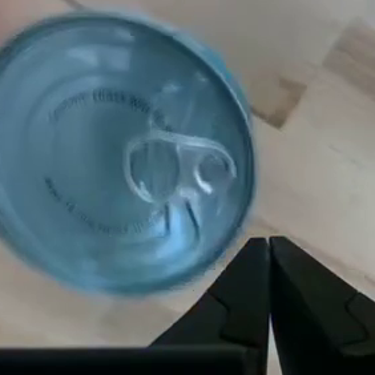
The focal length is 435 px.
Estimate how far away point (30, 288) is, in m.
0.18
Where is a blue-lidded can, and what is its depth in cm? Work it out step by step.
Location: (107, 150)
Opposite edges: (63, 281), (154, 25)
Size in the image = sqrt((154 - 63)**2 + (281 - 25)**2) = 272 px
Real size ~ 8.0 cm
Depth = focal length * real size / size in the image = 435 * 8.0 / 272 = 12.8 cm
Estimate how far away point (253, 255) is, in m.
0.09
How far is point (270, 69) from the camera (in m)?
0.14
